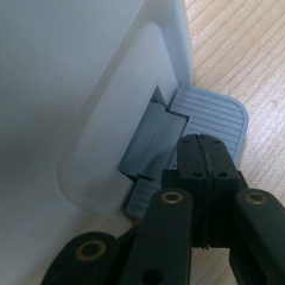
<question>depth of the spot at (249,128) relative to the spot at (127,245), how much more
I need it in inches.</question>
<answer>2.4</answer>
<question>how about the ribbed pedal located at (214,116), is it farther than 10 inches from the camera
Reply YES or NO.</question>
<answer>NO</answer>
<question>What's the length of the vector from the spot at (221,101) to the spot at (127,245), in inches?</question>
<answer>3.3</answer>
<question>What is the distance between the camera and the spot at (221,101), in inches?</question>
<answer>4.7</answer>
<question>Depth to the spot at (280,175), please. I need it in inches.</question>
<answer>4.4</answer>
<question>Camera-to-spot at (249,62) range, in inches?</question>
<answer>5.4</answer>
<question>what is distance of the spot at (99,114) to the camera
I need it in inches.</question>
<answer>3.0</answer>
